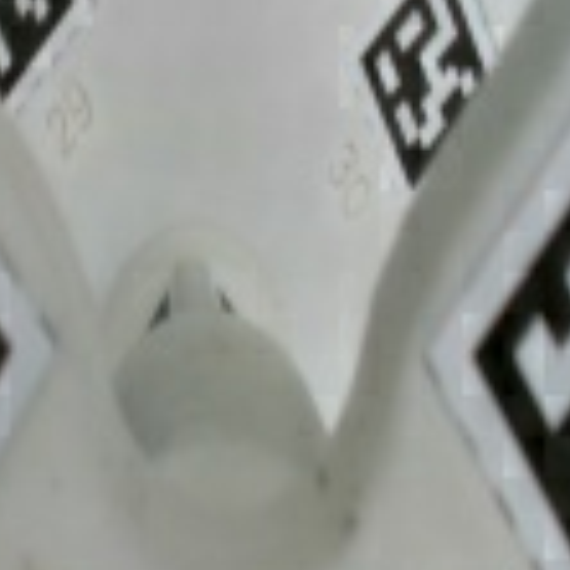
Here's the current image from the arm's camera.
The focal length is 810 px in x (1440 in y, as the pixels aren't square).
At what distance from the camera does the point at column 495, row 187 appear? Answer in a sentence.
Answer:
Relative to the camera, the point at column 495, row 187 sits at a depth of 63 mm.
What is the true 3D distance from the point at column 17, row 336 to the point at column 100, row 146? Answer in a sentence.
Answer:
The segment joining the point at column 17, row 336 and the point at column 100, row 146 has a length of 116 mm.
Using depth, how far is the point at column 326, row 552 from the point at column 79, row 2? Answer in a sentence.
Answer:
The distance of the point at column 326, row 552 from the point at column 79, row 2 is about 121 mm.
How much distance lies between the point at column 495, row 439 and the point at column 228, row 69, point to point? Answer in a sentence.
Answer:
Between the point at column 495, row 439 and the point at column 228, row 69, the distance is 118 mm.
